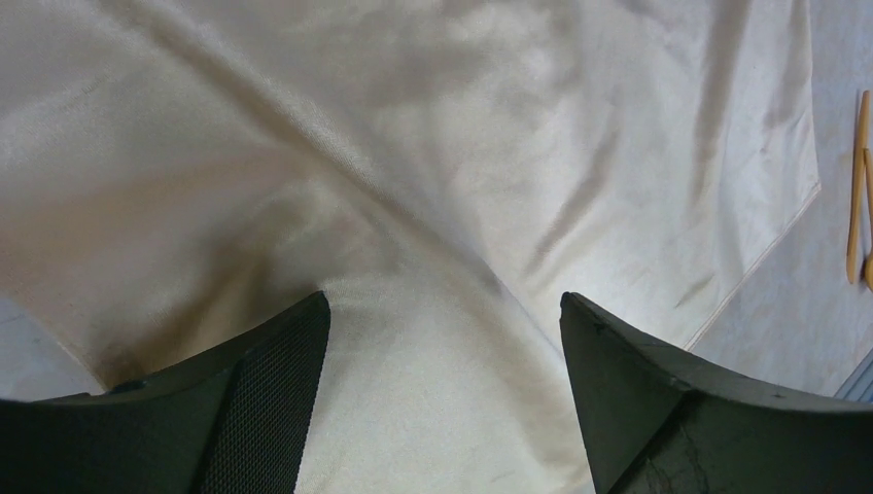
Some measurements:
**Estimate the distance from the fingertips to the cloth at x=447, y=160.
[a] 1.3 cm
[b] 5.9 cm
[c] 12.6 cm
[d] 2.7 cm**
b

